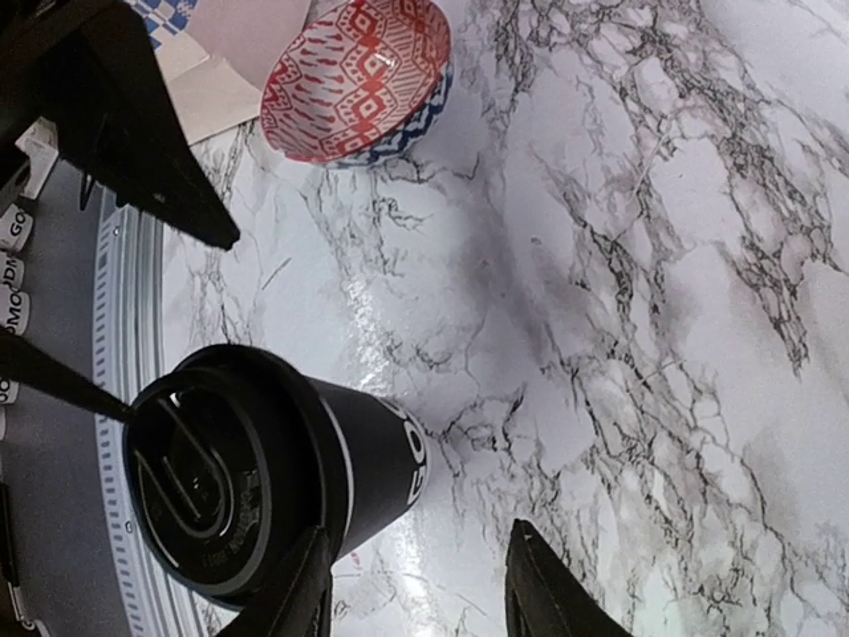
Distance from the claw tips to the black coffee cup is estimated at 5.3 cm.
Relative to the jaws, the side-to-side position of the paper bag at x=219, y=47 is 12.5 cm left.
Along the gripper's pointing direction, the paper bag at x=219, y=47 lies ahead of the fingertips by 23.3 cm.
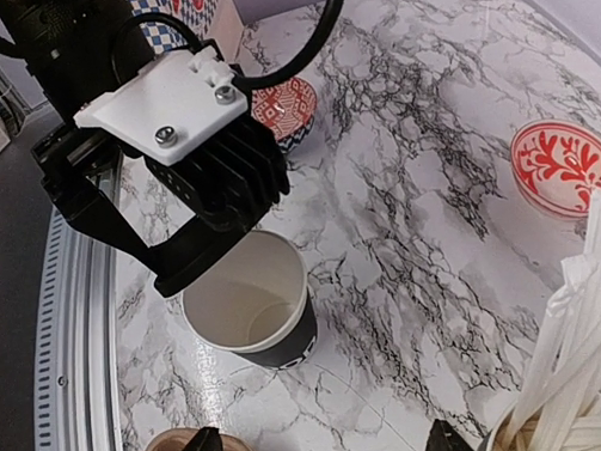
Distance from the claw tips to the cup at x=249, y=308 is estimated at 25.5 cm.
